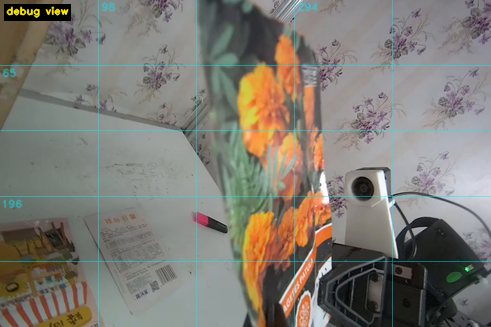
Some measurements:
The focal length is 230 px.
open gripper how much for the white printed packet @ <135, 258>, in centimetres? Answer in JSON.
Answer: {"estimate_cm": 10.5}
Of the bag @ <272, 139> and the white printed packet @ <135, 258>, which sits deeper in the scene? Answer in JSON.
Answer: {"estimate": "white printed packet"}
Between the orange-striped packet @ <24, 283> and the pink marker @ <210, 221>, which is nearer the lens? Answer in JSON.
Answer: {"estimate": "orange-striped packet"}
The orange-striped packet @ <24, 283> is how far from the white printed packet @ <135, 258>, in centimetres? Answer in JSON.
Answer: {"estimate_cm": 14.2}
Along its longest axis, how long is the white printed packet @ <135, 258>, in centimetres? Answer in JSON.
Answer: {"estimate_cm": 17.4}
